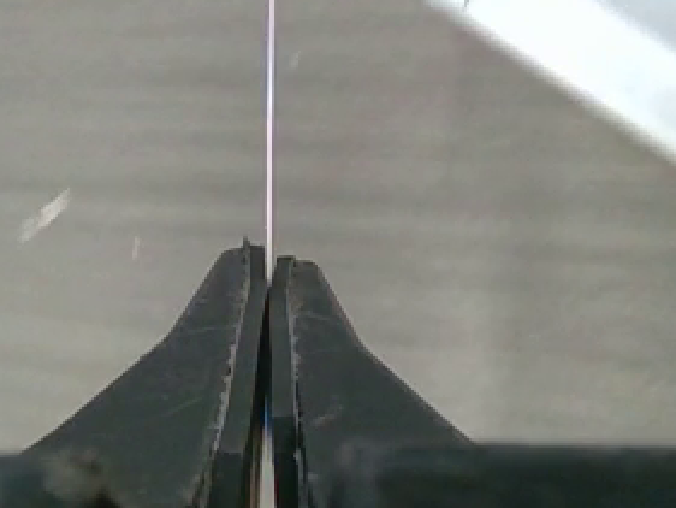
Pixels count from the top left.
Of the spot at column 633, row 227 and the spot at column 169, row 424, the more remote from the camera is the spot at column 633, row 227.
As far as I can tell, the spot at column 253, row 63 is 14.8 inches from the camera.
The estimated depth of the spot at column 448, row 80 from the camera is 13.9 inches.
From where the picture was taken, the spot at column 85, row 179 is about 15.4 inches away.
From the spot at column 479, row 186 to the spot at column 253, row 63 it is 3.8 inches.
Looking through the camera, the spot at column 479, row 186 is about 13.6 inches away.
The spot at column 172, row 164 has a depth from the camera of 15.0 inches.
